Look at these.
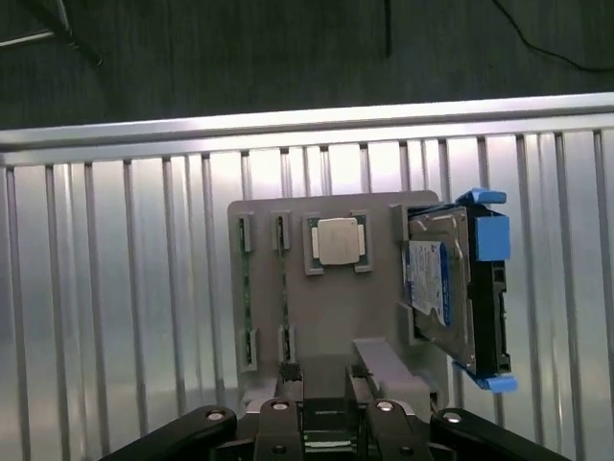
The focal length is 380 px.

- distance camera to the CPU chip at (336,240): 14.0 inches
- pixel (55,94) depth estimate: 47.7 inches
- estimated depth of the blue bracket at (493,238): 8.6 inches
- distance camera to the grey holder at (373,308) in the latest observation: 14.6 inches
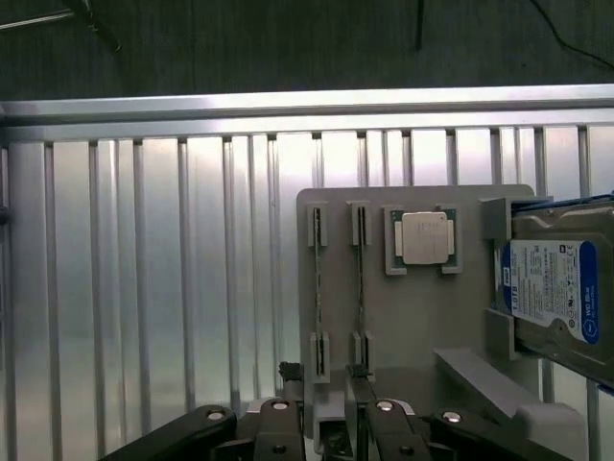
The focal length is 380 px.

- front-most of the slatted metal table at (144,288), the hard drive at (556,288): The hard drive
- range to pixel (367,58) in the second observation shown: 46.6 inches
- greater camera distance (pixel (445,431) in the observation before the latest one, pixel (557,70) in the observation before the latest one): Pixel (557,70) in the observation before the latest one
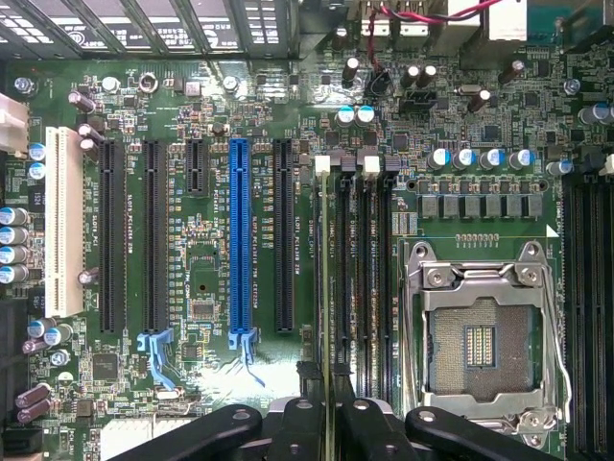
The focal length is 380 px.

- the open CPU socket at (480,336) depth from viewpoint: 7.2 inches
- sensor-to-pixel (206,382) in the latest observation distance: 7.1 inches
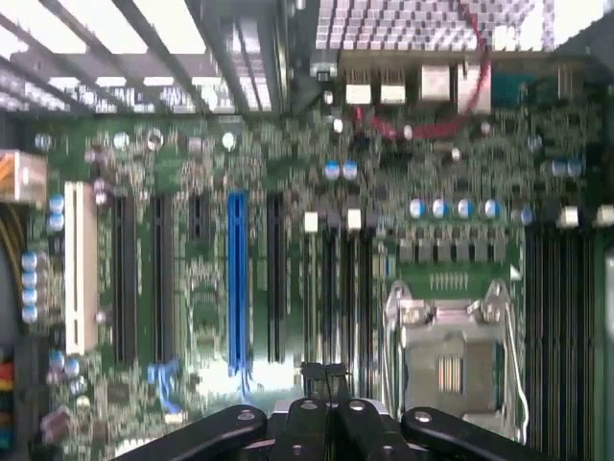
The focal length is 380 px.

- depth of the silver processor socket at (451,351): 8.1 inches
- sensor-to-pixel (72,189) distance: 7.4 inches
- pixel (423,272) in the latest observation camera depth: 8.2 inches
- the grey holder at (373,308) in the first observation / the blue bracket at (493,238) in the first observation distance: 6.8 inches
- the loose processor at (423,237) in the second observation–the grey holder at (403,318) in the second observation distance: 2.8 inches
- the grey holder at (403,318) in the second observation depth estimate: 12.8 inches
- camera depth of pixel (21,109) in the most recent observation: 7.5 inches
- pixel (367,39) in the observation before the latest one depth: 6.9 inches
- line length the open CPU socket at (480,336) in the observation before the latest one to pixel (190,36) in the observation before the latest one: 7.7 inches
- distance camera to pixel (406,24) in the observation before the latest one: 6.7 inches
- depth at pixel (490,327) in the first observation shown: 8.8 inches
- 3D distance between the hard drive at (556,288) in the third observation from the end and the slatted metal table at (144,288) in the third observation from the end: 12.5 inches
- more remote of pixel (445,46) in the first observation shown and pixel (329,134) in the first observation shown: Pixel (445,46) in the first observation shown
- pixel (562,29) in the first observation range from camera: 49.5 inches
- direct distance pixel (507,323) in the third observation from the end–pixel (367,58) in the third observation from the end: 43.0 inches
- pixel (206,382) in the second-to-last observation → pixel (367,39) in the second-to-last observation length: 7.1 inches
